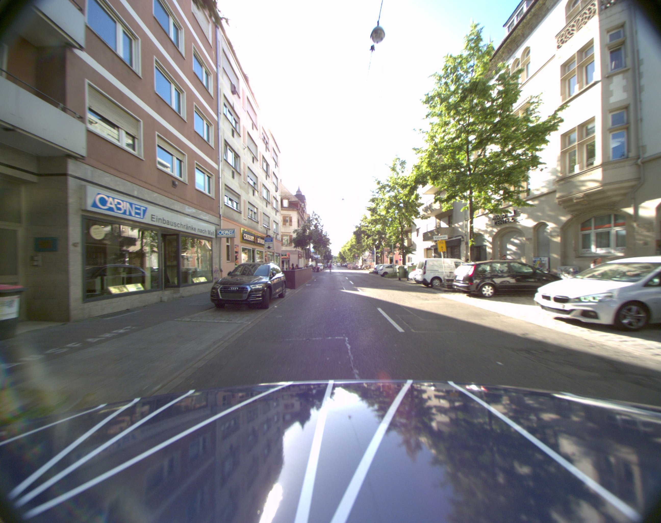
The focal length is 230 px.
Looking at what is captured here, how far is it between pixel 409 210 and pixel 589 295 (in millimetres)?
17809

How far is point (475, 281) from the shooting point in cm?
988

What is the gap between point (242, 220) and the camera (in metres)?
17.3

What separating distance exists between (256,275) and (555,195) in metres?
16.8

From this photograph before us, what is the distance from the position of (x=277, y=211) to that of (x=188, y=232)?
18404 mm

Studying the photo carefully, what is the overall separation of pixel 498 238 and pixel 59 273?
2302cm

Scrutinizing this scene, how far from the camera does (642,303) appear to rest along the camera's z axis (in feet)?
15.9

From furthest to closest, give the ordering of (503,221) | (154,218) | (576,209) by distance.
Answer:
(503,221) > (576,209) > (154,218)

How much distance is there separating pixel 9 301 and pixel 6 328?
51cm

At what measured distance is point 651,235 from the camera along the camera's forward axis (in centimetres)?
908

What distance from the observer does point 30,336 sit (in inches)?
204

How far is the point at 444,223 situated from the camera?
26.1 m

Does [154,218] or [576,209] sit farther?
[576,209]

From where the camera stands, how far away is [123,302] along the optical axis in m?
7.37

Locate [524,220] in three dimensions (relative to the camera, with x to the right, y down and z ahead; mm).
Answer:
(12517, -2807, 15108)

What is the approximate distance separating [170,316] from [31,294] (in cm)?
299

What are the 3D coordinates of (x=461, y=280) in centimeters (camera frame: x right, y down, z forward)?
(588, 72, 1049)

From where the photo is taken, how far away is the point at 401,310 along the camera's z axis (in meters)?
8.08

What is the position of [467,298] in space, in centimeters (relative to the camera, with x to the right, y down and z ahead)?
(626, 159, 1069)

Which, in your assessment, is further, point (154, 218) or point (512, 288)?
point (512, 288)

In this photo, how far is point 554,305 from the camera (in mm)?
5835

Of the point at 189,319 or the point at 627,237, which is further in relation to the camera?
the point at 627,237

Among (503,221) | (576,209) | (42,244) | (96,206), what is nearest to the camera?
(42,244)
